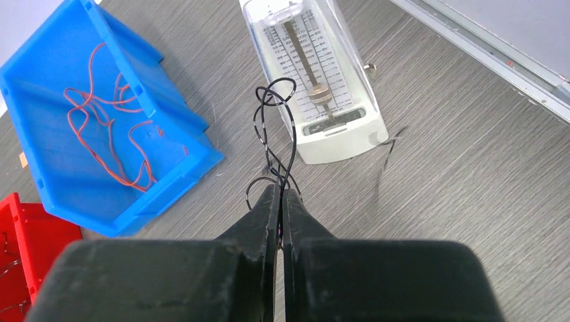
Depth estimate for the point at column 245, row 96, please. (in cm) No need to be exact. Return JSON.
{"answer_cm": 36}

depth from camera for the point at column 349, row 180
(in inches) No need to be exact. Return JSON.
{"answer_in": 12}

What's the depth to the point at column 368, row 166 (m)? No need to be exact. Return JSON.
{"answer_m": 0.30}

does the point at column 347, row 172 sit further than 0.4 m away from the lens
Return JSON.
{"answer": false}

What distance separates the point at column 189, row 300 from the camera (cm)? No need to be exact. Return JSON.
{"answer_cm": 3}

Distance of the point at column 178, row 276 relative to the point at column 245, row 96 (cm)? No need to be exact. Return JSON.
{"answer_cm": 34}

